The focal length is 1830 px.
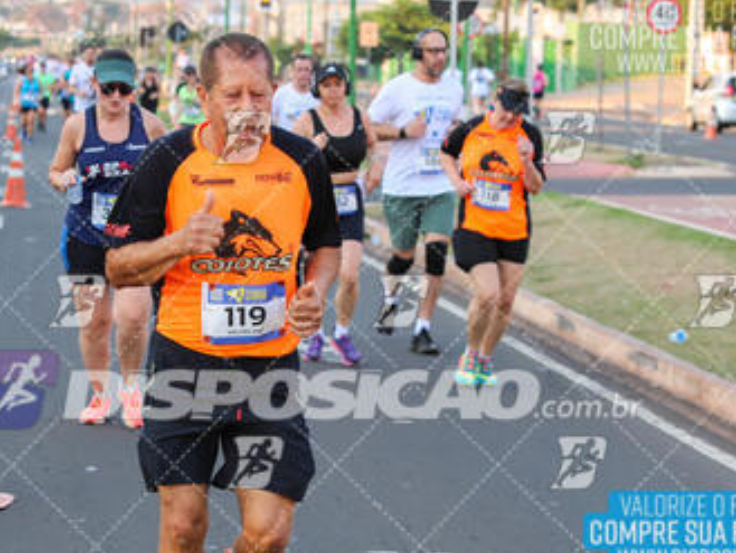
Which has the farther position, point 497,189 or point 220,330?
point 497,189

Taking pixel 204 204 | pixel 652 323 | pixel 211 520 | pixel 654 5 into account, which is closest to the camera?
pixel 204 204

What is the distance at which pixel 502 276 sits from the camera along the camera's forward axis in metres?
11.1

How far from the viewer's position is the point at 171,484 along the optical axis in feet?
17.9

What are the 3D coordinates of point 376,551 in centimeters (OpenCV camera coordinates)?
(4, 112, 740)

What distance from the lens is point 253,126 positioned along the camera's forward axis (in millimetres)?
5327

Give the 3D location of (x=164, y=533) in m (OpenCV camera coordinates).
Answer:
(-0.63, 0.79, 5.59)

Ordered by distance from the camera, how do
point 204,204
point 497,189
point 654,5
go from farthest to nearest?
point 654,5 > point 497,189 > point 204,204

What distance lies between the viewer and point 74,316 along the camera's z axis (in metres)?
13.8

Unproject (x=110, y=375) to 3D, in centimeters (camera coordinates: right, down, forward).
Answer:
(-149, 57, 1054)

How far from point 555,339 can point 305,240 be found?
325 inches

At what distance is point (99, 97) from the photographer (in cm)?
949

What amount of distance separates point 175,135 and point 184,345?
2.07ft

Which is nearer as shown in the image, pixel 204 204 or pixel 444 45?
pixel 204 204

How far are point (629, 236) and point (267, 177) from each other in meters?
13.9

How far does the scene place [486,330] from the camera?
36.7 feet

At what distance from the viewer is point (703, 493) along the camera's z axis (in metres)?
8.56

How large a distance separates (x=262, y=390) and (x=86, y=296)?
4771 millimetres

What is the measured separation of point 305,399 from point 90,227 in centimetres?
188

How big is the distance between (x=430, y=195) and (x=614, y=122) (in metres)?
49.9

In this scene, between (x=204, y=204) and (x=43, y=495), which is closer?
(x=204, y=204)

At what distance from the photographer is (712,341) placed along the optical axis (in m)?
12.5

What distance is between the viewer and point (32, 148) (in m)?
38.0
